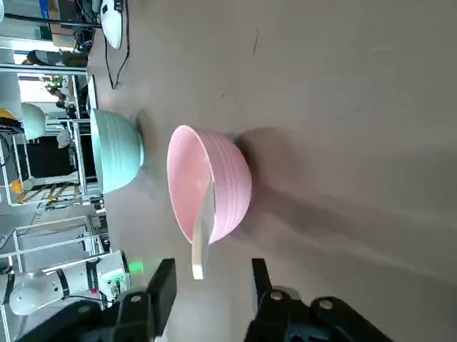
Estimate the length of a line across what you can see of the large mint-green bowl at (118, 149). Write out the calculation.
Physical span ≈ 16.2 cm
Opposite edges: (112, 112), (123, 185)
Span in pixels = √((123 − 112)² + (185 − 112)²) = 74 px
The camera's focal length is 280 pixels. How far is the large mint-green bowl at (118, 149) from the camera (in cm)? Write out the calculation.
Depth = focal length × physical span ÷ span in pixels = 280 × 16.2 ÷ 74 = 61.3 cm
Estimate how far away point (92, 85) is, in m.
1.434
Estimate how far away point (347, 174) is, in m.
0.178
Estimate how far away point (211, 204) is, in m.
0.182
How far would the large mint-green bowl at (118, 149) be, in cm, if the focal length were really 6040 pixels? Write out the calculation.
Depth = focal length × physical span ÷ span in pixels = 6040 × 16.2 ÷ 74 = 1322.3 cm
